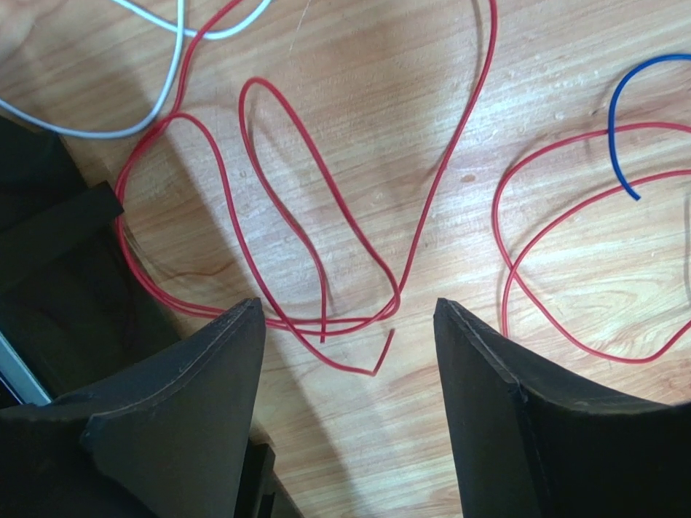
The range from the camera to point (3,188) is fourteen centimetres.
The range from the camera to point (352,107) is seventeen centimetres.
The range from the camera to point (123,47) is sixteen centimetres.
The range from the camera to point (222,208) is nineteen centimetres.
